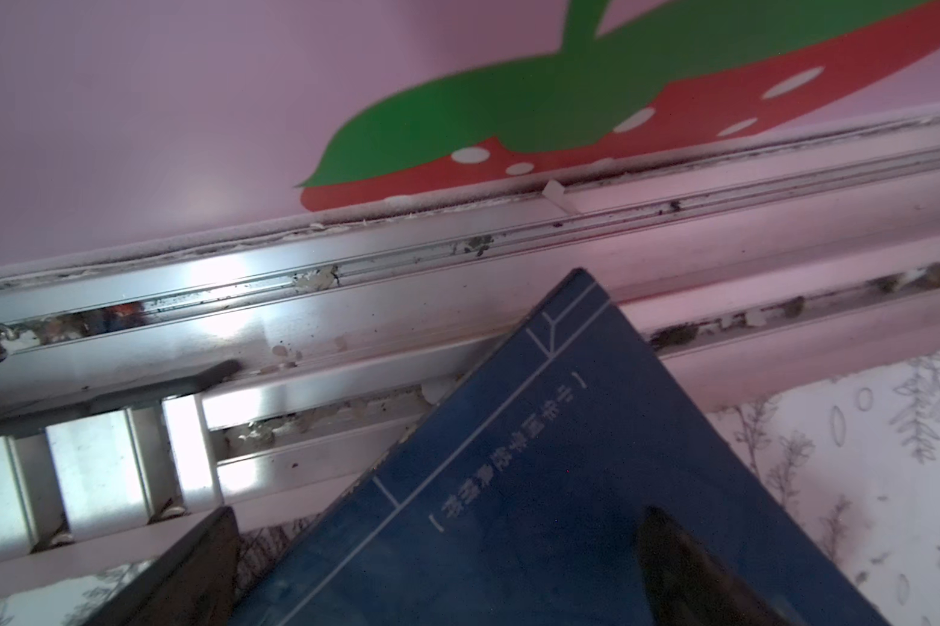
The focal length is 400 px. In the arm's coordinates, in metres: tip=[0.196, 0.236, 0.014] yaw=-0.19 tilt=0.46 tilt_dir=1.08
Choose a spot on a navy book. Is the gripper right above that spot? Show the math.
Navy book: at (480, 537)
Spot straight below the gripper: (437, 532)
Gap right in the picture: about 0.009 m
Gap up in the picture: about 0.000 m
Picture right, in the arm's axes = (cos(yaw), sin(yaw)) = (cos(-0.19), sin(-0.19)) = (0.982, -0.189)
Picture up, in the arm's axes = (-sin(yaw), cos(yaw)) = (0.189, 0.982)
Move = gap right * picture right + gap up * picture up = 0.009 * (0.982, -0.189) + 0.000 * (0.189, 0.982) = (0.009, -0.002) m
New position = tip + move = (0.196, 0.236) + (0.009, -0.002) = (0.205, 0.234) m
Distance to move = sqrt(0.009^2 + (-0.002)^2) = 0.009 m
Lined up (within 0.02 m)? 0.009 < 0.02, so yes
